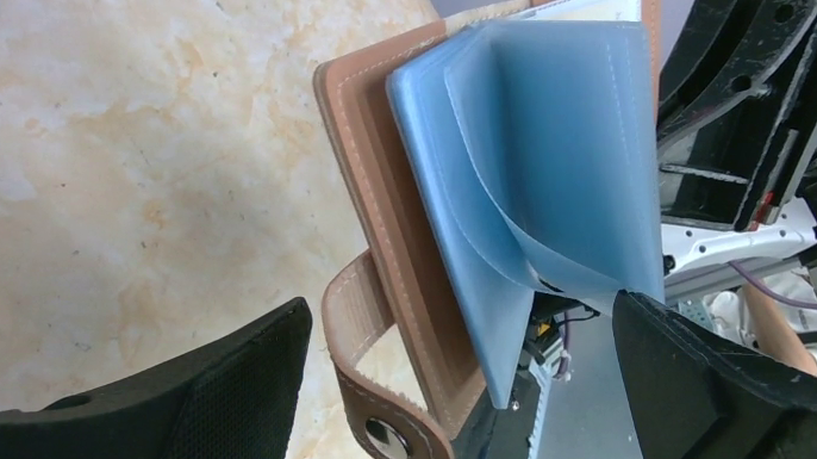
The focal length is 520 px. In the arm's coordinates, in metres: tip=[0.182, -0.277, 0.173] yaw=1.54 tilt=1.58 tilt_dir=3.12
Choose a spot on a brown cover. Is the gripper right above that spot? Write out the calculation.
Brown cover: pixel (388, 291)
Where the gripper would land: (177, 430)
Error right in the image ≈ -0.032 m (as if seen from straight overhead; perspective puts the point's pixel right of the landing spot)
Error up in the image ≈ -0.013 m (as if seen from straight overhead; perspective puts the point's pixel above the landing spot)
Image right, in the arm's axes = (cos(yaw), sin(yaw)) = (cos(1.54), sin(1.54)) = (0.031, 1.000)
Image up, in the arm's axes = (-sin(yaw), cos(yaw)) = (-1.000, 0.031)
Move = error right × image right + error up × image up = -0.032 × (0.031, 1.000) + (-0.013) × (-1.000, 0.031) = (0.012, -0.032) m
New position = tip + move = (0.182, -0.277) + (0.012, -0.032) = (0.194, -0.309) m
Distance to move = √(0.012² + (-0.032)²) = 0.034 m
Lined up (within 0.02 m)? 0.034 ≥ 0.02, so no
